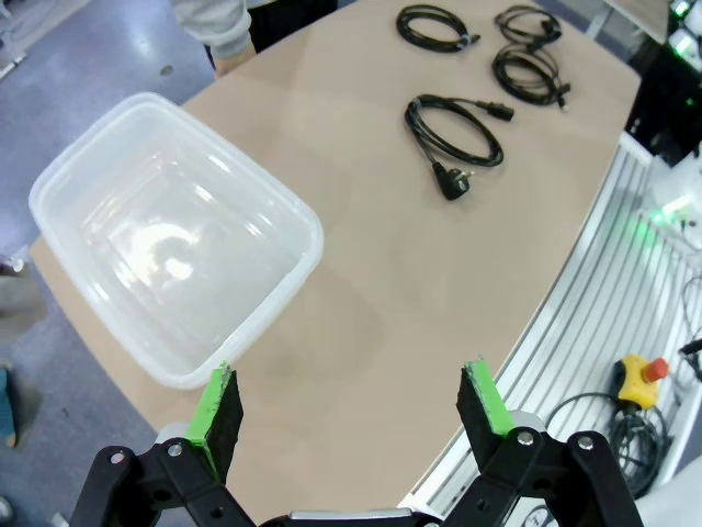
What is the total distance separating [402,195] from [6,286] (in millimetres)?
1821

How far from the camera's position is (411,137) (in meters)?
0.56

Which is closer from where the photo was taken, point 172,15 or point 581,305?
point 581,305

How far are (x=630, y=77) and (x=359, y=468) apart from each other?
1022 mm

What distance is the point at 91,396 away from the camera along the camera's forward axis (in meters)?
1.21

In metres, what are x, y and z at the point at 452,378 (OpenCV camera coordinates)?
(0.119, 0.123, 0.438)

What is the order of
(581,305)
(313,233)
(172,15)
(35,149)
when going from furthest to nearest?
(172,15) > (35,149) > (581,305) > (313,233)

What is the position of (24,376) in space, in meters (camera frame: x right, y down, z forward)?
(-1.332, 0.428, 1.196)

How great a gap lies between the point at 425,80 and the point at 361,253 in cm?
34.6

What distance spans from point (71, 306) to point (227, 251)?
22.8cm

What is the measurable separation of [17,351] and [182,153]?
148.1 centimetres

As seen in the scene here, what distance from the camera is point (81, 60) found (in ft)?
5.95

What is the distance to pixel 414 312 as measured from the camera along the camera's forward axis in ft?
1.52

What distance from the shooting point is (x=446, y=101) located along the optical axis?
581 millimetres

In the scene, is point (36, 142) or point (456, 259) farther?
point (36, 142)

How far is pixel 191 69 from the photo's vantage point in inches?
71.14

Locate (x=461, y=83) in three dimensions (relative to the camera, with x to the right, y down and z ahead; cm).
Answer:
(19.5, -32.6, 62.0)

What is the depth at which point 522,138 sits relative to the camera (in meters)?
0.58

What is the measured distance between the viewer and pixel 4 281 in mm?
1321

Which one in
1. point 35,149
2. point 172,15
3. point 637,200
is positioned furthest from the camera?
point 172,15

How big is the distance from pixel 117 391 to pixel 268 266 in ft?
3.76

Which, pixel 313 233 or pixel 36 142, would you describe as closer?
pixel 313 233

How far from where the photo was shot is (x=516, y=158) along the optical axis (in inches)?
22.30
